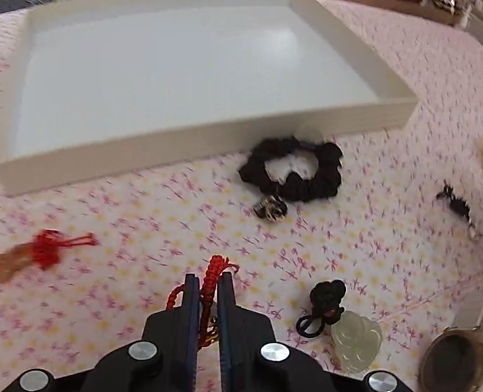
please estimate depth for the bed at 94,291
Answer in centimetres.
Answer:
17.1 centimeters
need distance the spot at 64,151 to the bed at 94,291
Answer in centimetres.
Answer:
8.2 centimeters
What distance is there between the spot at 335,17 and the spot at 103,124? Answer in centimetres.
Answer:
27.3 centimeters
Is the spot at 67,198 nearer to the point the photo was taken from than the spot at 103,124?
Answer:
Yes
